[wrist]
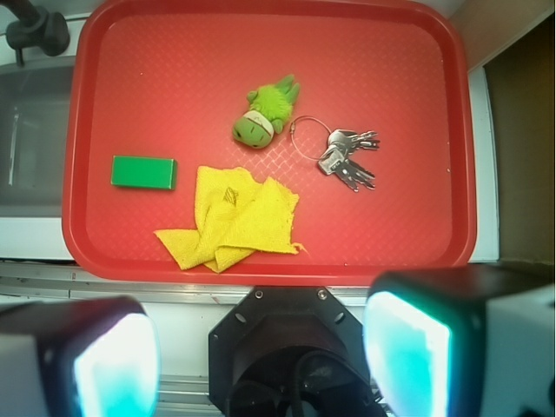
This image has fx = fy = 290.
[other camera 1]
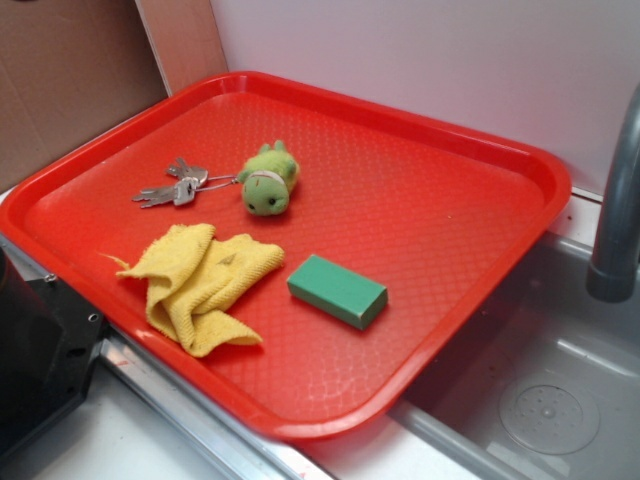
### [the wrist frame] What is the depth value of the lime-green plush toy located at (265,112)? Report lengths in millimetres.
256 mm

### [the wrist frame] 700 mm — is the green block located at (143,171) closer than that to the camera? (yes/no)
Yes

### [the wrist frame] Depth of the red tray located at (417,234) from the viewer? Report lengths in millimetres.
287 mm

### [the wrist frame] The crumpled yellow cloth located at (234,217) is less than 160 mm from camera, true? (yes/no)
No

